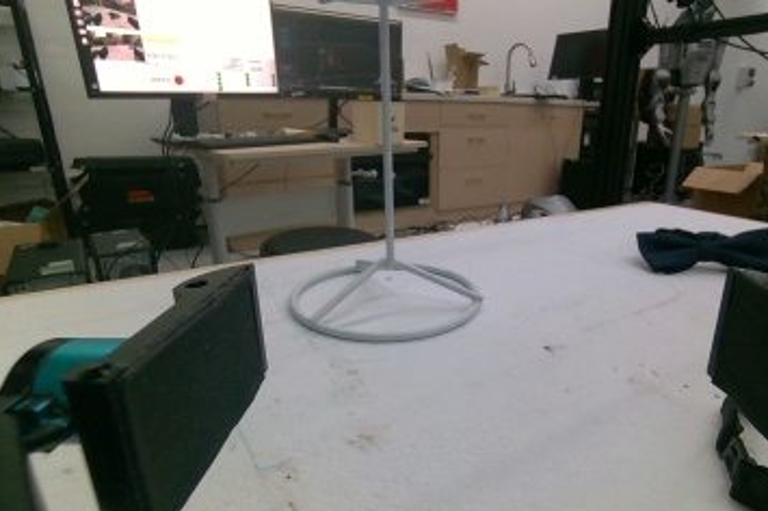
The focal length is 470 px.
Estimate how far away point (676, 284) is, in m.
0.386
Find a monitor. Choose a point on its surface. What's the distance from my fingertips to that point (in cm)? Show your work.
Where the fingertips would meet: at (479, 290), depth ≈ 11.4 cm
Monitor: at (161, 48), depth ≈ 140.0 cm
Forward = object depth − fingertip depth = 140.0 − 11.4 = 128.6 cm
Right of the fingertips ≈ -84.7 cm
Down from the fingertips ≈ -64.1 cm
Distance = √(forward² + right² + down²) = √(128.6² + (-84.7)² + (-64.1)²) = 166.8 cm
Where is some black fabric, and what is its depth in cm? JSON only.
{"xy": [673, 247], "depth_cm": 42.6}
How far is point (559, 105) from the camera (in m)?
3.296
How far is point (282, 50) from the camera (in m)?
1.728
